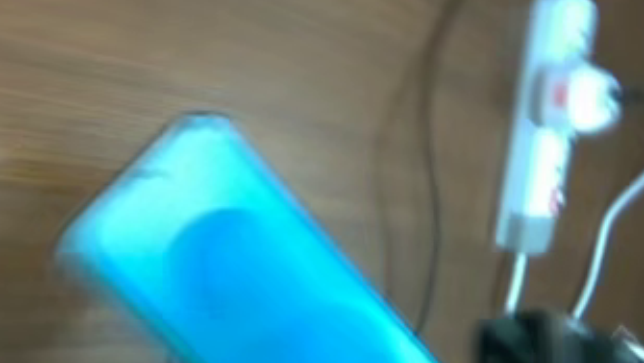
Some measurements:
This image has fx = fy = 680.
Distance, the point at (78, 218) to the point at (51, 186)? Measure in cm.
2.1 cm
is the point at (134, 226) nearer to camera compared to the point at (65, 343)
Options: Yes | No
Yes
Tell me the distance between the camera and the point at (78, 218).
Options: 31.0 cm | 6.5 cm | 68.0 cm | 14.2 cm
31.0 cm
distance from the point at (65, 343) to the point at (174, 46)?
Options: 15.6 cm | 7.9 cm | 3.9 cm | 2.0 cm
15.6 cm
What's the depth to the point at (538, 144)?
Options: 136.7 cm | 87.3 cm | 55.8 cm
55.8 cm
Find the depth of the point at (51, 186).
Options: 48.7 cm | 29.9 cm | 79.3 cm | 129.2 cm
29.9 cm
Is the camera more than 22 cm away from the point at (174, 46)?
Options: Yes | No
Yes
